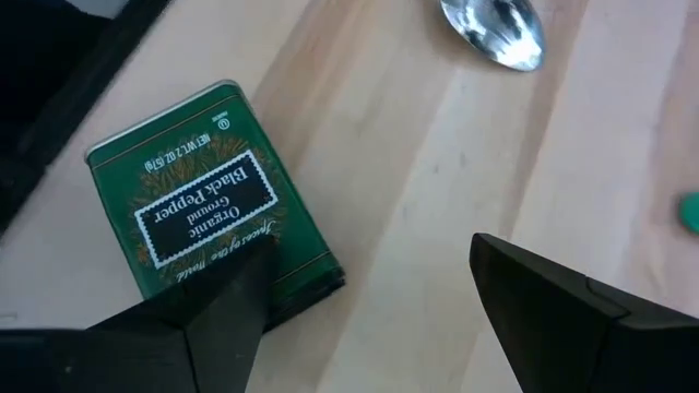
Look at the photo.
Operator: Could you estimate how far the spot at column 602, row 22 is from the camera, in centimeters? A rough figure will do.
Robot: 16 centimeters.
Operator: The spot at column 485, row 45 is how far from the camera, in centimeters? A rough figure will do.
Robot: The camera is 15 centimeters from the spot at column 485, row 45.
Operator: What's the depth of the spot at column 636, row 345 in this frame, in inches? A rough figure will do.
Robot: That's 2 inches.
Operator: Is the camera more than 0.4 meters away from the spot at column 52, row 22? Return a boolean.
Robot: False
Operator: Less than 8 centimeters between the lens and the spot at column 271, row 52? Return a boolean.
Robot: False
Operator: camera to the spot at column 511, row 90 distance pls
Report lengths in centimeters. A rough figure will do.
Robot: The depth is 15 centimeters.
